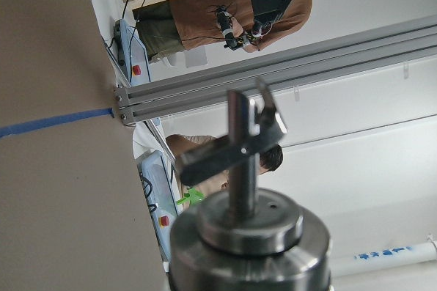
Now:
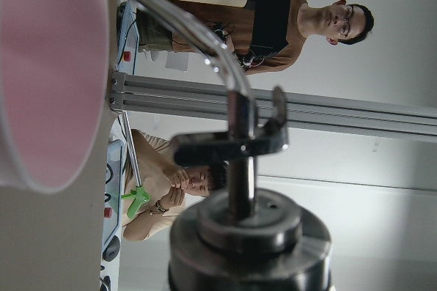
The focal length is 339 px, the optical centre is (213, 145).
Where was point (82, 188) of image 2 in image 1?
[117, 206]
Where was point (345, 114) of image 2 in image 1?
[358, 50]
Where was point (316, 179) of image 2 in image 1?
[374, 127]
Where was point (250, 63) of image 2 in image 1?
[260, 33]
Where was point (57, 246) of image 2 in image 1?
[106, 267]
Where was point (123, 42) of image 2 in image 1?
[128, 58]
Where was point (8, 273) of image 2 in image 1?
out of view
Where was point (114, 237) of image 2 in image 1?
hidden
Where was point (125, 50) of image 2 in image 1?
[132, 65]
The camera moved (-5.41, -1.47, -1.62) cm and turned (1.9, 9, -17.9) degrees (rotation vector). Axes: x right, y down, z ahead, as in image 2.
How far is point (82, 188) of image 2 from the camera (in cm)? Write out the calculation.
Match in image 1: (117, 206)
Lens distortion: small
Corrected for the turn = (117, 206) rotated by (-1.9, -9, 17.9) degrees = (39, 178)
Parallax in x = 39 - 82 = -43 px
Pixels from centre = 39 - 213 = -174 px
Depth = (focal length * move right - pixels from centre * move ahead) / parallax = (339 * (-5.41) - (-174) * (-1.62)) / (-43) = (-1833.99 - 281.88) / (-43) = -2115.87 / (-43) = 49.2 cm
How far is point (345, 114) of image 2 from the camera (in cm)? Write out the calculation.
Match in image 1: (358, 50)
Lens distortion: small
Corrected for the turn = (358, 50) rotated by (-1.9, -9, 17.9) degrees = (317, 105)
Parallax in x = 317 - 345 = -28 px
Pixels from centre = 317 - 213 = 104 px
Depth = (focal length * move right - pixels from centre * move ahead) / parallax = (339 * (-5.41) - 104 * (-1.62)) / (-28) = (-1833.99 - (-168.48)) / (-28) = -1665.51 / (-28) = 59.5 cm
